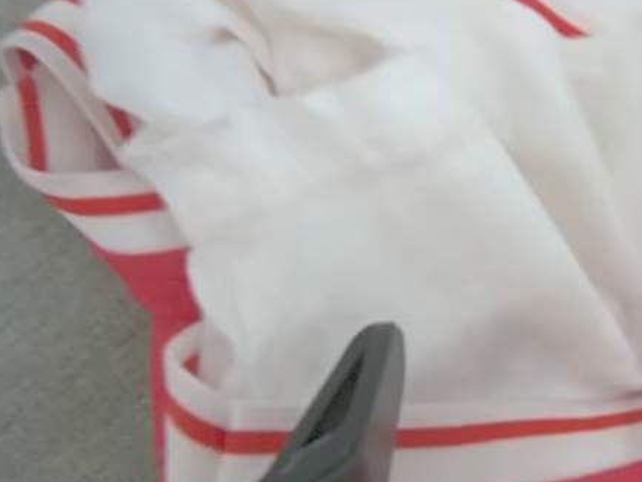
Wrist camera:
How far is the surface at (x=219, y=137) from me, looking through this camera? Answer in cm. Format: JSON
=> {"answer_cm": 12.3}
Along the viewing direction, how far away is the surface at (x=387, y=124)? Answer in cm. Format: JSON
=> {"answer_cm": 11.6}
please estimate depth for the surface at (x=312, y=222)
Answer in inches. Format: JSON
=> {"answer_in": 4.7}
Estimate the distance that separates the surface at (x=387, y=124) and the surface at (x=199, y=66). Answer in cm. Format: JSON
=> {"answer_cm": 3.4}
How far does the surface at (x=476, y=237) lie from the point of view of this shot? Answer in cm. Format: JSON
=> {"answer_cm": 11.4}
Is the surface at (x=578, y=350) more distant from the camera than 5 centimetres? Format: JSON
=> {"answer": true}
